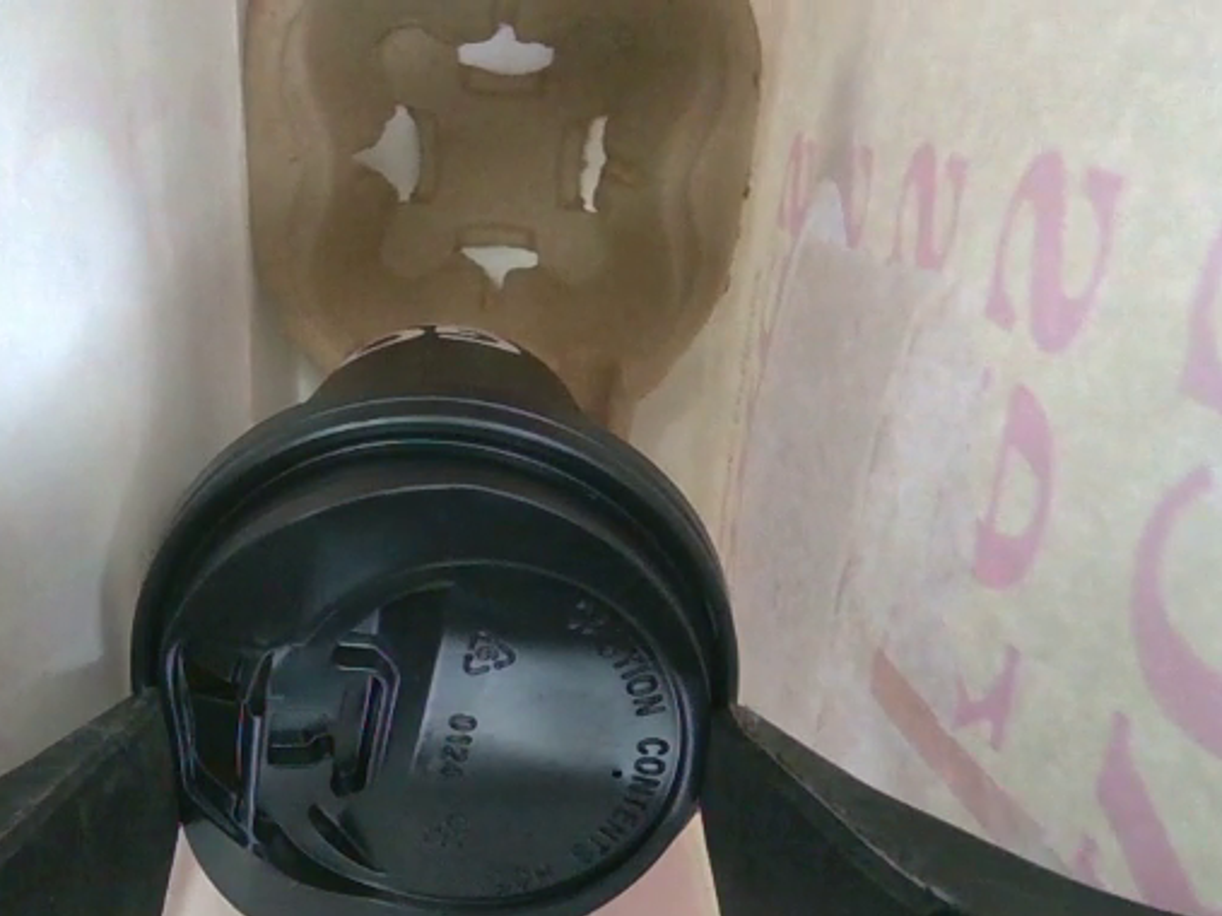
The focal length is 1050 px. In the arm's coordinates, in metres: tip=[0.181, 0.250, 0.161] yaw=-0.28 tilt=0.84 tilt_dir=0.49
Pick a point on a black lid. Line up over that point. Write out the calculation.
Black lid: at (435, 615)
Spot straight below the gripper: (441, 717)
Error right in the image: about -0.008 m
Error up in the image: about 0.020 m
Image right, in the arm's axes = (cos(yaw), sin(yaw)) = (cos(-0.28), sin(-0.28)) = (0.961, -0.276)
Image up, in the arm's axes = (-sin(yaw), cos(yaw)) = (0.276, 0.961)
Move = error right * image right + error up * image up = -0.008 * (0.961, -0.276) + 0.020 * (0.276, 0.961) = (-0.002, 0.021) m
Goal = tip + move = (0.181, 0.250) + (-0.002, 0.021) = (0.179, 0.271) m
Distance to move = sqrt((-0.002)^2 + 0.021^2) = 0.021 m
Lined up before the move (within 0.02 m)? 0.021 >= 0.02, so no
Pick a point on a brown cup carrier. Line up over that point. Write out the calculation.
Brown cup carrier: at (500, 143)
Spot straight below the gripper: (441, 717)
Error right in the image: about 0.064 m
Error up in the image: about 0.083 m
Image right, in the arm's axes = (cos(yaw), sin(yaw)) = (cos(-0.28), sin(-0.28)) = (0.961, -0.276)
Image up, in the arm's axes = (-sin(yaw), cos(yaw)) = (0.276, 0.961)
Move = error right * image right + error up * image up = 0.064 * (0.961, -0.276) + 0.083 * (0.276, 0.961) = (0.084, 0.062) m
Goal = tip + move = (0.181, 0.250) + (0.084, 0.062) = (0.265, 0.312) m
Distance to move = sqrt(0.084^2 + 0.062^2) = 0.104 m
Lined up before the move (within 0.02 m)? 0.104 >= 0.02, so no
